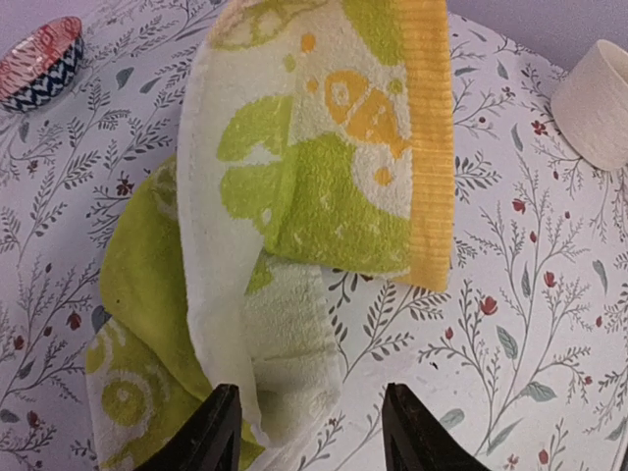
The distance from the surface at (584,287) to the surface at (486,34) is 0.289 metres.
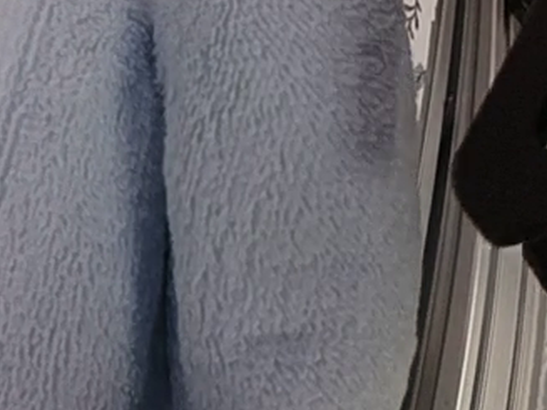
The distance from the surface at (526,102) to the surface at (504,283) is 0.174 metres.
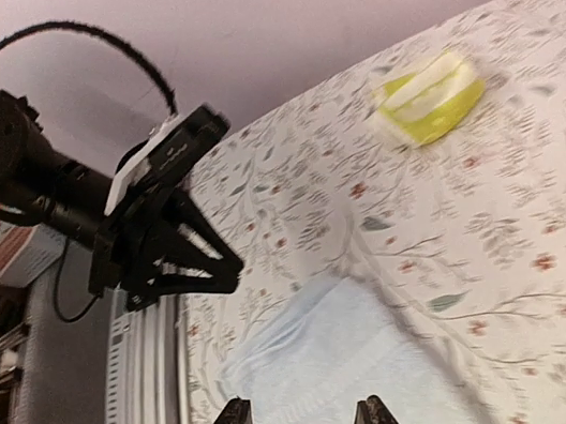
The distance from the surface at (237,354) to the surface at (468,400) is 0.234 metres.
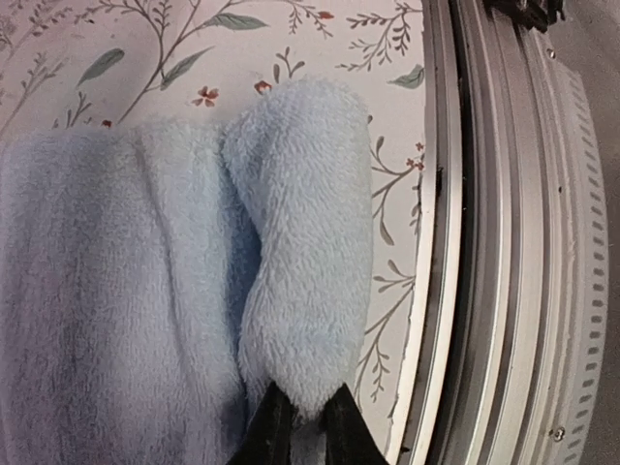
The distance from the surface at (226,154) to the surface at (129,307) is 0.063 metres.
